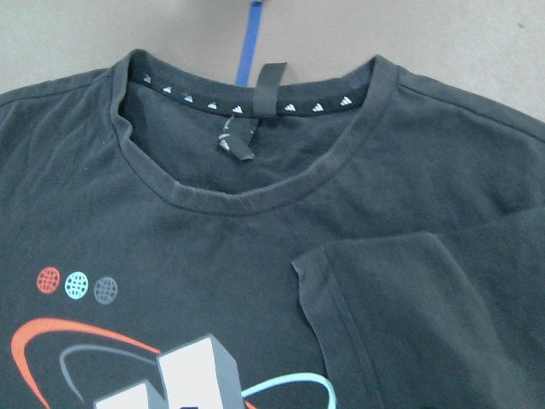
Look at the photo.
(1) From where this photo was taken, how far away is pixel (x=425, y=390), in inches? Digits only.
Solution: 7.7
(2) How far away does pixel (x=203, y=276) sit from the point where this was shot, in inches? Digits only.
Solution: 9.9
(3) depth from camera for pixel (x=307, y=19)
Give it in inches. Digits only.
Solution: 11.6
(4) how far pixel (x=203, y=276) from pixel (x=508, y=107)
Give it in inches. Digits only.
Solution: 8.6
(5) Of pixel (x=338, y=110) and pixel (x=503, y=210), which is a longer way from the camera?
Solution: pixel (x=338, y=110)
